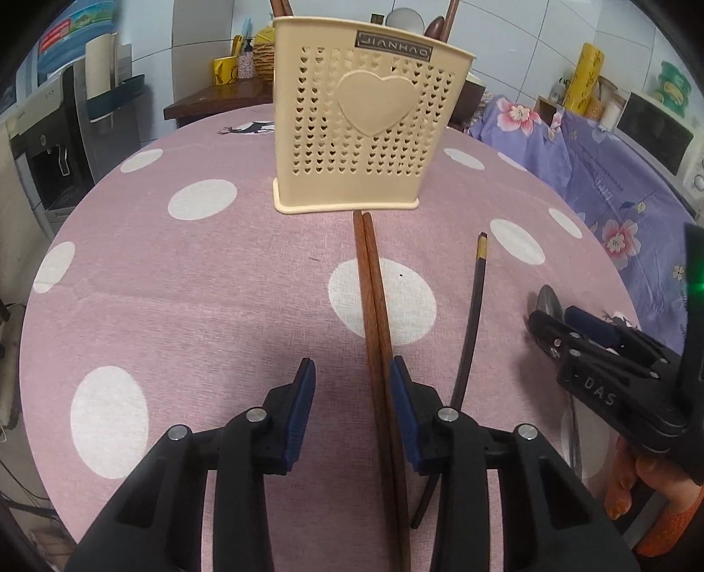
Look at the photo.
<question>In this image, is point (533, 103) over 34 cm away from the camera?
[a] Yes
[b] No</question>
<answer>a</answer>
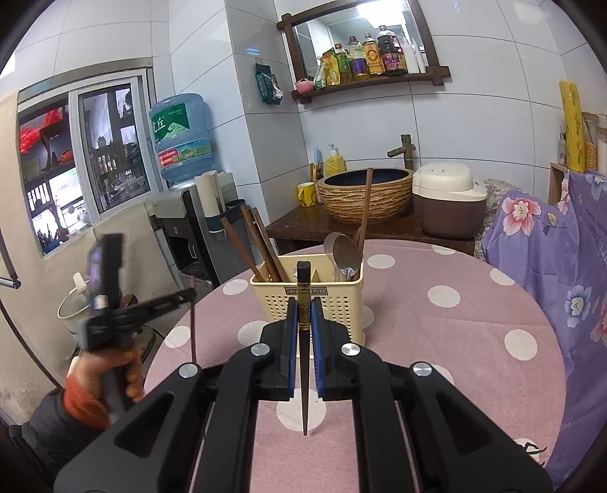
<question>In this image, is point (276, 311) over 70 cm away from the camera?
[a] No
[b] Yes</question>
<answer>a</answer>
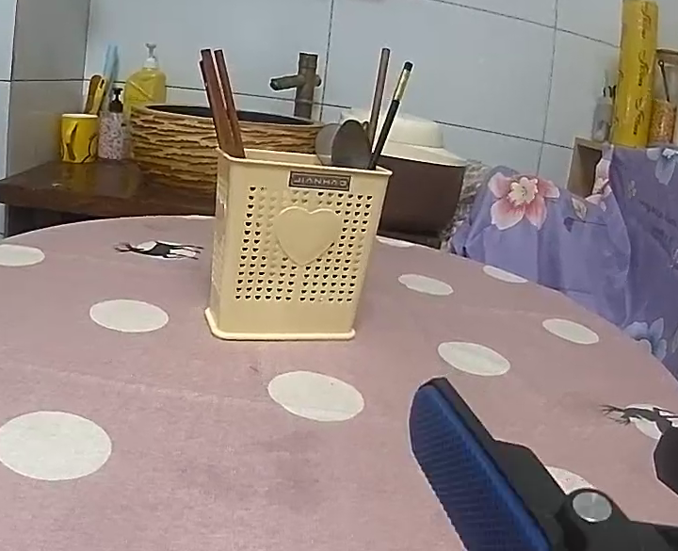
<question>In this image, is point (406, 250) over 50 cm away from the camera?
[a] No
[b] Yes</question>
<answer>b</answer>
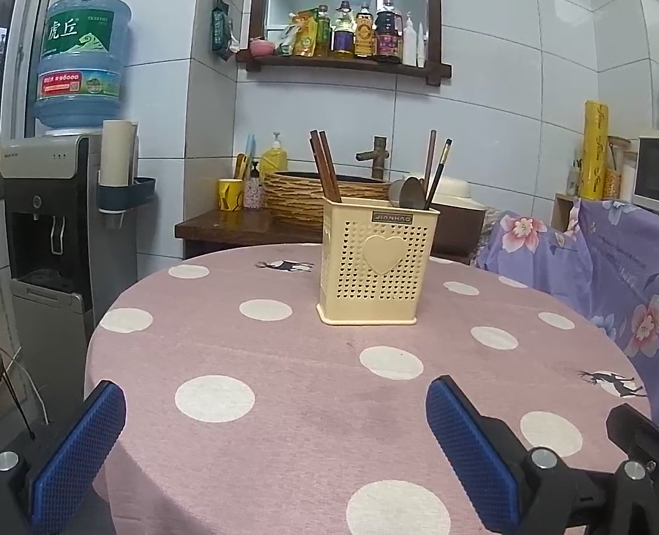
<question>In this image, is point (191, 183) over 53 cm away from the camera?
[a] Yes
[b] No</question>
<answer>a</answer>
